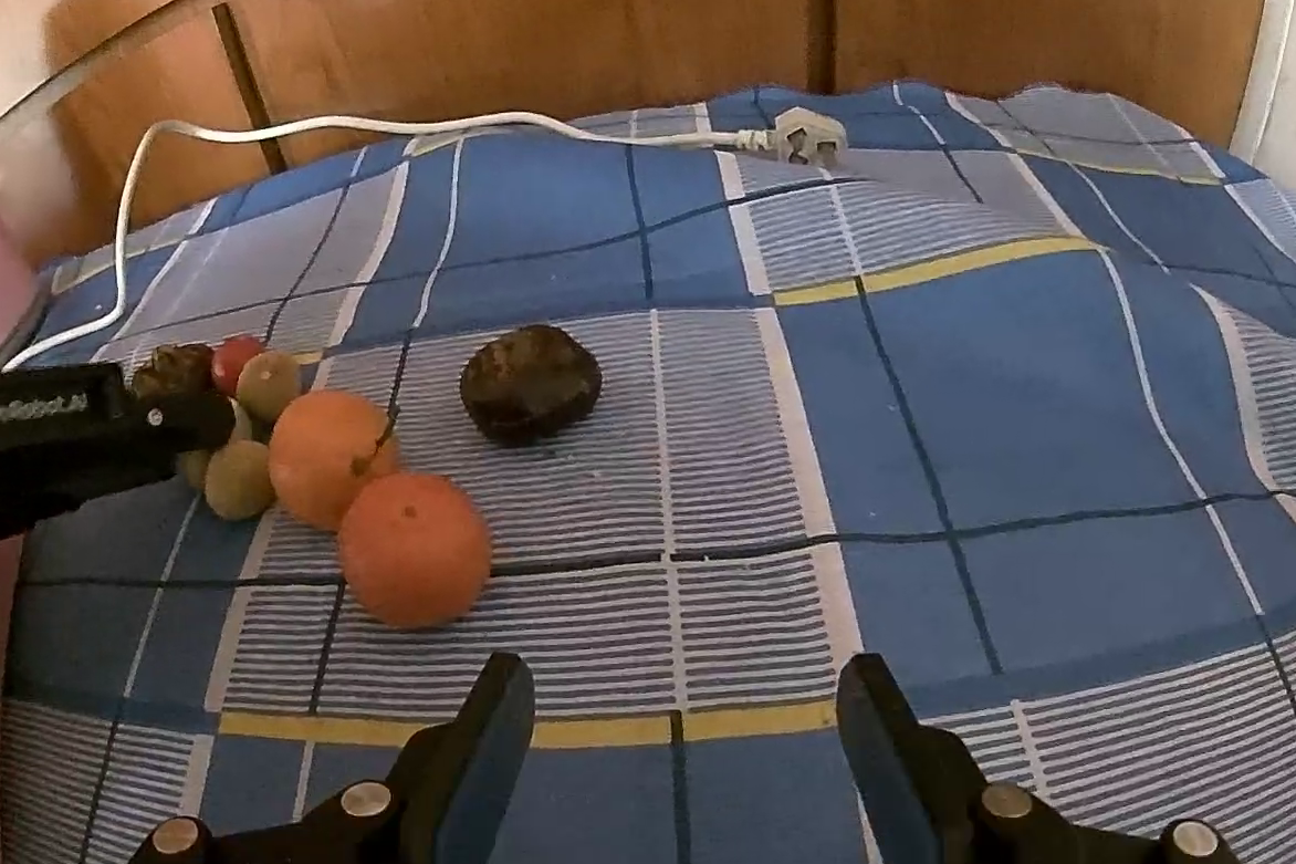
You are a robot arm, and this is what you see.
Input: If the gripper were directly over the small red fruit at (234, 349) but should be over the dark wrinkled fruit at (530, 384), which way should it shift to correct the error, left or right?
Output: Right
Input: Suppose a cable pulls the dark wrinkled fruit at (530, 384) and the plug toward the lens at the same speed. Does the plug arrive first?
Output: No
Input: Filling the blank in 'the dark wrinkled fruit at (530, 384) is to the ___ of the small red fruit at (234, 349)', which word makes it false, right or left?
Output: Left
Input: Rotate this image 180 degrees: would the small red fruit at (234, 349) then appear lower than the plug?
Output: No
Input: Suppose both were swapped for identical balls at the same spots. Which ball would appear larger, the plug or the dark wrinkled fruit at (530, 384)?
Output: The dark wrinkled fruit
